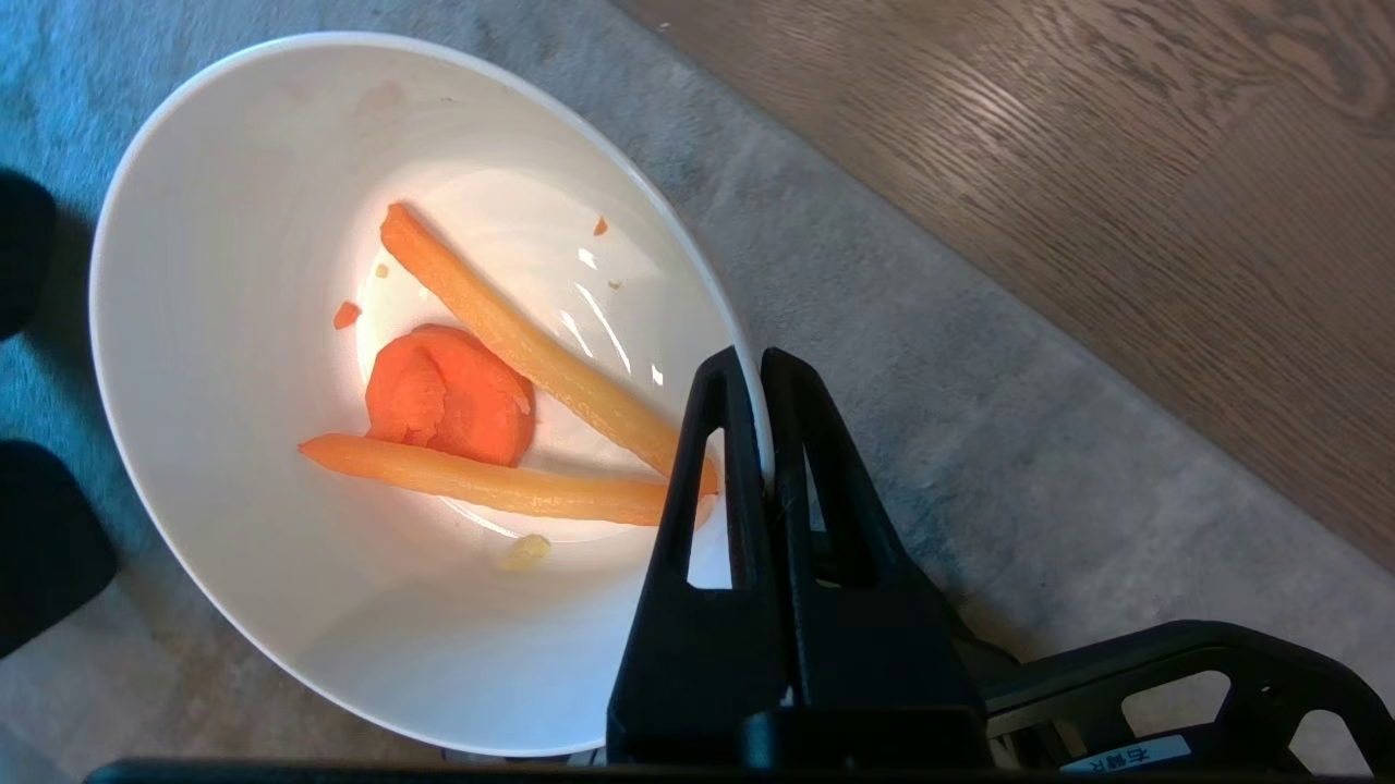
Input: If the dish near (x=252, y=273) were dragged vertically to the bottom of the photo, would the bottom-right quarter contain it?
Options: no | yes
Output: no
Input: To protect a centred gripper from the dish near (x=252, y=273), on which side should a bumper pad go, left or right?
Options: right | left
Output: left
